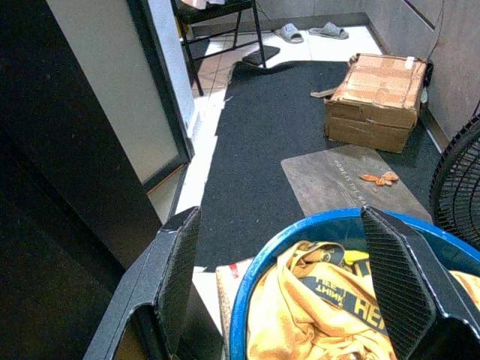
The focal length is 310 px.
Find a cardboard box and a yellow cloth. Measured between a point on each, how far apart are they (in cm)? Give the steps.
Cardboard box: at (372, 110), depth ~ 104.5 cm
Yellow cloth: at (313, 310), depth ~ 31.6 cm
Offset in the image plane ~ 52.4 cm
Depth offset = 104.5 - 31.6 = 72.9 cm
Total distance = sqrt(offset in the image plane**2 + depth offset**2) = sqrt(52.4**2 + 72.9**2) = 89.8 cm
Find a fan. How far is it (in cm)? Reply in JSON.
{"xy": [455, 189], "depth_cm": 45.1}
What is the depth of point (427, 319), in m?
0.069
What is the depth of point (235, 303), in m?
0.311
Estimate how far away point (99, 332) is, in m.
0.067
